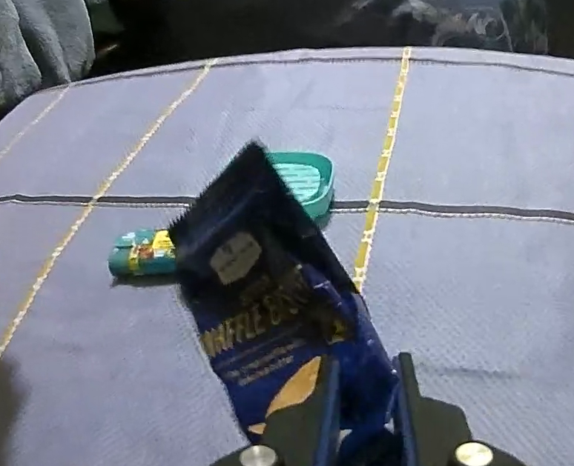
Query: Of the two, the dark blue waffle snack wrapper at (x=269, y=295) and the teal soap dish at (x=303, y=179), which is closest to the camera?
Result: The dark blue waffle snack wrapper is nearer the lens.
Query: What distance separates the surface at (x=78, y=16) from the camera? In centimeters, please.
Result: Depth: 60.2 cm.
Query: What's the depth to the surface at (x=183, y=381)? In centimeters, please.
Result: It's about 15.6 cm away.
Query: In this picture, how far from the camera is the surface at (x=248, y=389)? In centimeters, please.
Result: I'd say 13.8 cm.
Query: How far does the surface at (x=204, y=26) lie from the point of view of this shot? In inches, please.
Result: 22.6 in, roughly.
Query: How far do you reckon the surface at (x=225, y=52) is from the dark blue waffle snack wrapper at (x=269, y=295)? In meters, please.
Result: They're about 0.519 m apart.
